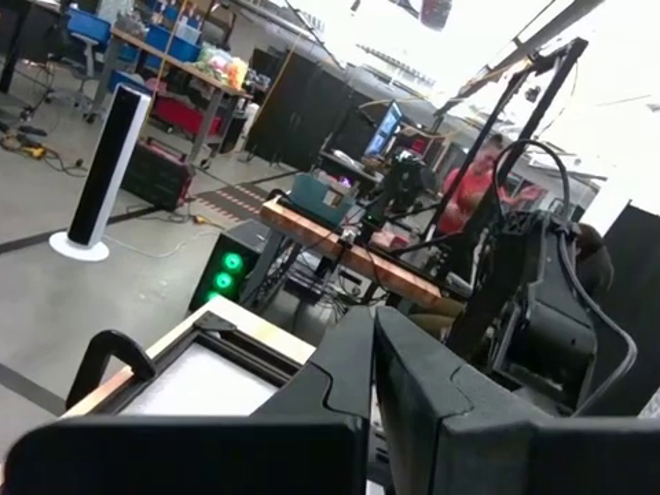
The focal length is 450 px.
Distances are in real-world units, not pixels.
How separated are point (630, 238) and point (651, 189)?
1348 millimetres

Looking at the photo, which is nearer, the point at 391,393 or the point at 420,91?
the point at 391,393

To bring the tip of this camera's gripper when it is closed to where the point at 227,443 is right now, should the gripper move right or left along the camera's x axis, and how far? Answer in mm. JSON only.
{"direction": "left", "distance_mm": 19}

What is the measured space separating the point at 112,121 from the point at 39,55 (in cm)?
235.8

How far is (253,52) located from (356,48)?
4.012 ft

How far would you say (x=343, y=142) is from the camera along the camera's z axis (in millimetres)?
3122

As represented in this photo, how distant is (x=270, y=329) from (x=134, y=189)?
2.96 metres

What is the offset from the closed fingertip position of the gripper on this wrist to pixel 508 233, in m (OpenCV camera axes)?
(0.223, -0.039, 0.474)

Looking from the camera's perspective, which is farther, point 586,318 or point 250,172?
point 250,172

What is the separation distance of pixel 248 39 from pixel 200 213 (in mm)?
2530

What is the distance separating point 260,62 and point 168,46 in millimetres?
1259

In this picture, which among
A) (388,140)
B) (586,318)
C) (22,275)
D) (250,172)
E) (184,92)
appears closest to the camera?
(586,318)

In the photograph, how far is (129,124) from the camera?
7.231 ft

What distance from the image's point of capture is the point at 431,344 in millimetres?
81

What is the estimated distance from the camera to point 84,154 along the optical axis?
3643mm

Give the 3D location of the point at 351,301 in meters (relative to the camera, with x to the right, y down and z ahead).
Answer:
(0.142, 0.362, 2.975)

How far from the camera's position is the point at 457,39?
14.721 feet

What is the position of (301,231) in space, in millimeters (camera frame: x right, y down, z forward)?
(-107, -60, 1700)

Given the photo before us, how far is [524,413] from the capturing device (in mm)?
58

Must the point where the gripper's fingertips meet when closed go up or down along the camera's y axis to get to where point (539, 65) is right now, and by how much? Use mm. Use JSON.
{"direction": "up", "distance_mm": 833}

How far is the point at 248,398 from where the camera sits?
25.71 inches

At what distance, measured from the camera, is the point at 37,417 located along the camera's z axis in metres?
1.45

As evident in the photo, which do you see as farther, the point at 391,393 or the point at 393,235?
the point at 393,235

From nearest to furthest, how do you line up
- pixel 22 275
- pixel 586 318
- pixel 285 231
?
pixel 586 318 → pixel 285 231 → pixel 22 275

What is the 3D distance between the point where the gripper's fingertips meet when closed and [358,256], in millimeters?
1588

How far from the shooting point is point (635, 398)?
2710mm

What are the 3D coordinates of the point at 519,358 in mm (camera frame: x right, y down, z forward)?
(157, 92, 366)
